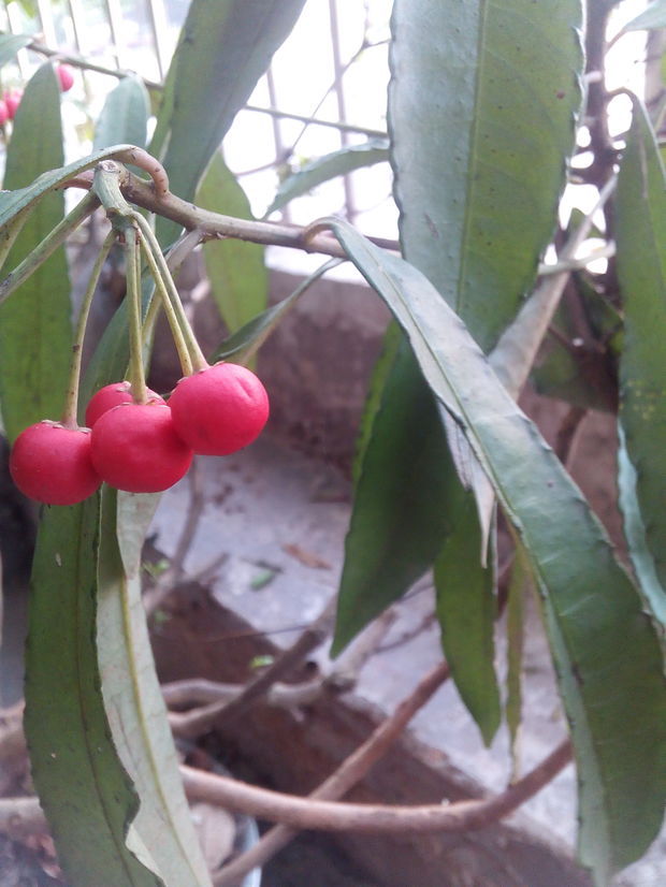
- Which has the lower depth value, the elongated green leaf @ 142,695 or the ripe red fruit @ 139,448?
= ripe red fruit
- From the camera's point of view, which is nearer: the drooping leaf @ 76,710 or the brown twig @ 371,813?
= drooping leaf
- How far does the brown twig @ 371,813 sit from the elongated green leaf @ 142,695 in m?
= 0.065
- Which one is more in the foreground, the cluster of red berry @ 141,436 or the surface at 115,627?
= cluster of red berry @ 141,436
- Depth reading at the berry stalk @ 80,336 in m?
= 0.089
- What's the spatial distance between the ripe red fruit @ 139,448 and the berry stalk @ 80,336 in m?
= 0.012
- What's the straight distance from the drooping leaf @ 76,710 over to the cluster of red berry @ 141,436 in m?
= 0.032
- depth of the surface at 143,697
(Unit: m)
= 0.110
